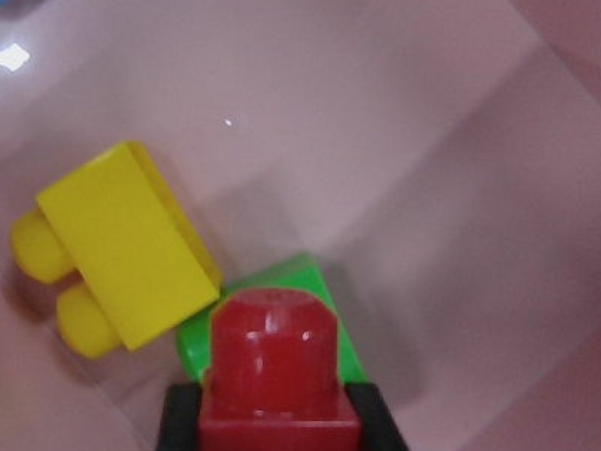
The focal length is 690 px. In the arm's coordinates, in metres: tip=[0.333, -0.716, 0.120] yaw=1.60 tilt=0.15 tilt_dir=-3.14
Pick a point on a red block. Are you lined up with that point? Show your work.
Red block: at (279, 427)
Spot straight below the gripper: (271, 424)
Error right in the image ≈ 0.000 m
Error up in the image ≈ 0.007 m
Image right, in the arm's axes = (cos(yaw), sin(yaw)) = (cos(1.60), sin(1.60)) = (-0.029, 1.000)
Image up, in the arm's axes = (-sin(yaw), cos(yaw)) = (-1.000, -0.029)
Move = error right × image right + error up × image up = 0.000 × (-0.029, 1.000) + 0.007 × (-1.000, -0.029) = (-0.007, 0.000) m
Goal = tip + move = (0.333, -0.716) + (-0.007, 0.000) = (0.326, -0.716) m
Distance to move = √((-0.007)² + 0.000²) = 0.007 m
Lined up (within 0.02 m)? 0.007 < 0.02, so yes
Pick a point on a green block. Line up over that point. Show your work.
Green block: at (299, 272)
Spot straight below the gripper: (271, 424)
Error right in the image ≈ 0.016 m
Error up in the image ≈ 0.027 m
Image right, in the arm's axes = (cos(yaw), sin(yaw)) = (cos(1.60), sin(1.60)) = (-0.029, 1.000)
Image up, in the arm's axes = (-sin(yaw), cos(yaw)) = (-1.000, -0.029)
Move = error right × image right + error up × image up = 0.016 × (-0.029, 1.000) + 0.027 × (-1.000, -0.029) = (-0.027, 0.015) m
Goal = tip + move = (0.333, -0.716) + (-0.027, 0.015) = (0.306, -0.701) m
Distance to move = √((-0.027)² + 0.015²) = 0.031 m
Already lined up (within 0.02 m)? 0.031 ≥ 0.02, so no
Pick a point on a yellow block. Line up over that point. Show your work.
Yellow block: at (120, 226)
Spot straight below the gripper: (271, 424)
Error right in the image ≈ -0.046 m
Error up in the image ≈ 0.043 m
Image right, in the arm's axes = (cos(yaw), sin(yaw)) = (cos(1.60), sin(1.60)) = (-0.029, 1.000)
Image up, in the arm's axes = (-sin(yaw), cos(yaw)) = (-1.000, -0.029)
Move = error right × image right + error up × image up = -0.046 × (-0.029, 1.000) + 0.043 × (-1.000, -0.029) = (-0.042, -0.047) m
Goal = tip + move = (0.333, -0.716) + (-0.042, -0.047) = (0.291, -0.763) m
Distance to move = √((-0.042)² + (-0.047)²) = 0.063 m
Already lined up (within 0.02 m)? 0.063 ≥ 0.02, so no
